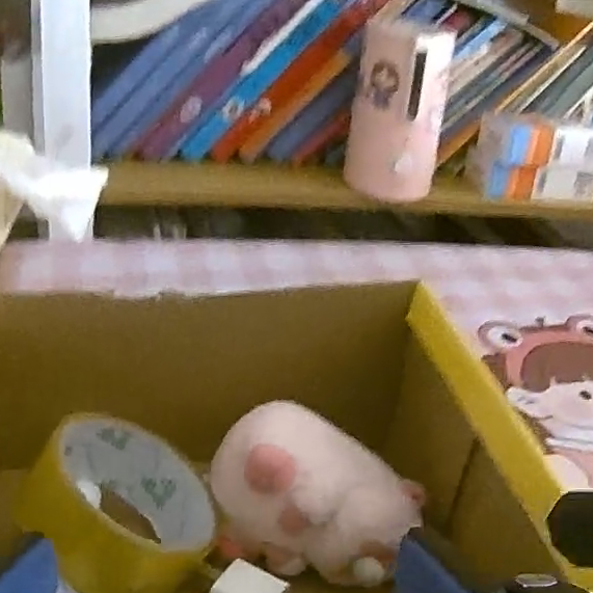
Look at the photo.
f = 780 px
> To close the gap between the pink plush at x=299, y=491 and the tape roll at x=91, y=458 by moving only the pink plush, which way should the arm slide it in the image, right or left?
left
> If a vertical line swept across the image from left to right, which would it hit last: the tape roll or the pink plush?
the pink plush
